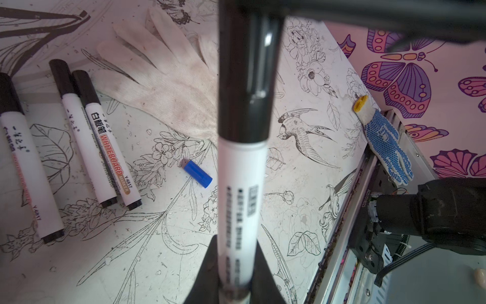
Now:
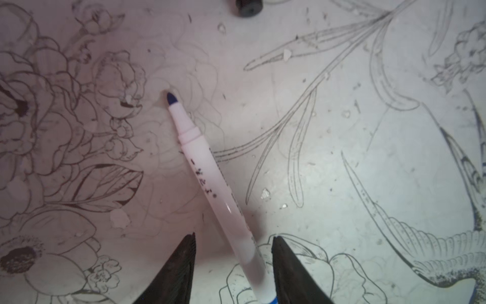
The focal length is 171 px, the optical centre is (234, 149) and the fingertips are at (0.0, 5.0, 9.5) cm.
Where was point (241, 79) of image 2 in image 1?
[76, 292]
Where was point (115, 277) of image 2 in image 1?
out of view
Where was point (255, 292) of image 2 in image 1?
out of view
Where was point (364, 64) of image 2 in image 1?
[159, 241]
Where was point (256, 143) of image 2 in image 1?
out of view
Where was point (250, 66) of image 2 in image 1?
[82, 281]
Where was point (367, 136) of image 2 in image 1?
[176, 277]
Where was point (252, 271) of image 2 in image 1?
out of view
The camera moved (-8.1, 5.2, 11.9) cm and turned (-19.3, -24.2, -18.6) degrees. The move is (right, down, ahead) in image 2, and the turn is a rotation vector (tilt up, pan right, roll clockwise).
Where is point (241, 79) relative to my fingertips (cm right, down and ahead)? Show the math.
Same point in image 1: (76, 292)
Lens distortion: small, but non-square pixels can throw off triangulation
Depth by eye ≈ 9.3 cm
Right of the camera ≈ 0.4 cm
Down from the camera ≈ -3.6 cm
Offset = (right, down, depth) - fingertips = (0.4, -3.6, 9.3) - (0.0, 5.0, 9.5) = (0.4, -8.6, -0.2) cm
Is that point where the fingertips would close? no
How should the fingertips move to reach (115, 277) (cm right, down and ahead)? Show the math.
Same point in image 1: out of view, so can't triangulate
Depth by eye ≈ 10.7 cm
Right of the camera ≈ -7.5 cm
Down from the camera ≈ 7.6 cm
Offset = (right, down, depth) - fingertips = (-7.5, 7.6, 10.7) - (0.0, 5.0, 9.5) = (-7.5, 2.6, 1.2) cm
Is that point where the fingertips would close? no
